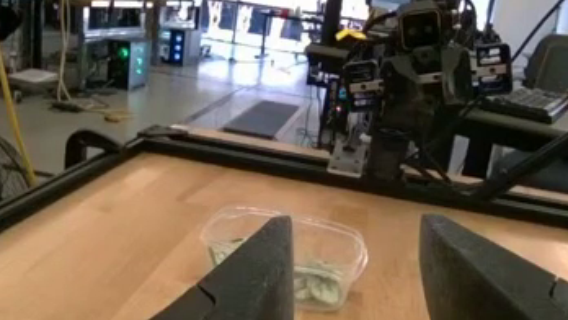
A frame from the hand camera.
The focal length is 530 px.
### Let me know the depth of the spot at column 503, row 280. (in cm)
7 cm

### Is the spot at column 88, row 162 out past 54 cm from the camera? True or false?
true

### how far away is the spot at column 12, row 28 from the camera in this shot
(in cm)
446 cm

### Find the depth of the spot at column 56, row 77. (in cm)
413 cm

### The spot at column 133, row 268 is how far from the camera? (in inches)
19 in

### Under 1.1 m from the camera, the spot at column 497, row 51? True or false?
true

